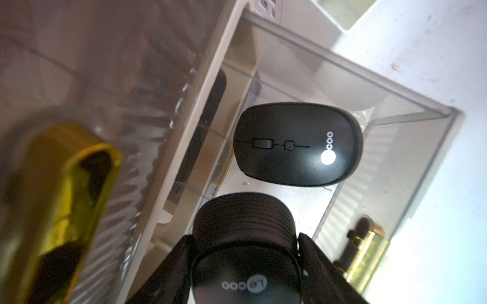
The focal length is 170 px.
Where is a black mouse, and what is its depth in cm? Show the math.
Location: (298, 144)
Edge pixels: (233, 138), (361, 150)
Apparent span = sqrt((361 - 233)^2 + (150 - 138)^2) = 129 px
Physical span: about 9.2 cm
Depth = focal length * physical span / apparent span = 170 * 9.2 / 129 = 12.1 cm
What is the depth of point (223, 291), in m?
0.079
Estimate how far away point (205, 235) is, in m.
0.084
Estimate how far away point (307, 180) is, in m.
0.124
